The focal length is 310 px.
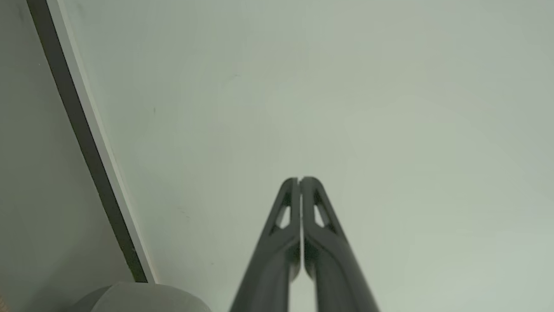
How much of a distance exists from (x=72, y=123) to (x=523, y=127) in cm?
98.7

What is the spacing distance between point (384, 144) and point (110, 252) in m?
0.759

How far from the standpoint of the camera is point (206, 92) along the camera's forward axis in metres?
0.646

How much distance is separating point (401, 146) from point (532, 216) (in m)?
0.421

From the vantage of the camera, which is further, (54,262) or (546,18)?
(54,262)

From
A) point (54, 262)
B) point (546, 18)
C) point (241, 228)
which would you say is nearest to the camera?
point (546, 18)

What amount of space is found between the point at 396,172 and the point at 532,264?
1.758 ft

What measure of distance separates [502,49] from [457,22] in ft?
0.357

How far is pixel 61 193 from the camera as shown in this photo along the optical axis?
674 mm

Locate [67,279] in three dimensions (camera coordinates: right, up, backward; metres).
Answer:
(-0.462, -0.273, -0.688)

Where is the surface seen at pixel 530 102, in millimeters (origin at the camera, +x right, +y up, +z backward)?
(526, 111, -605)

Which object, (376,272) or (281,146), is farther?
(376,272)

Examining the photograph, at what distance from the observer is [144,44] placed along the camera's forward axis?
60.8cm

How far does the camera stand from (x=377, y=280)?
880 mm

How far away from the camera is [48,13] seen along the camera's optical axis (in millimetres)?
588

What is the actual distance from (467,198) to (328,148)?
0.374m

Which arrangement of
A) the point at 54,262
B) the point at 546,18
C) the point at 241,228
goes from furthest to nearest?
the point at 241,228, the point at 54,262, the point at 546,18

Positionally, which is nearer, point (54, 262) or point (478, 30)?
point (478, 30)

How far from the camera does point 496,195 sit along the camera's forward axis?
2.357ft

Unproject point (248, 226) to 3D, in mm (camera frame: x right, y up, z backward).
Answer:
(-72, -186, -814)

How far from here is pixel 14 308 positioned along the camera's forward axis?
555 mm

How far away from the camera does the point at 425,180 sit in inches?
28.03

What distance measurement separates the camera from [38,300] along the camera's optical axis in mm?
609
